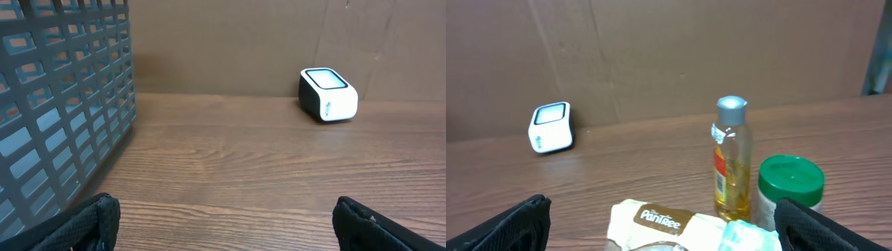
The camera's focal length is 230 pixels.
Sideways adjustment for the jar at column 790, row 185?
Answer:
Right 12.9cm.
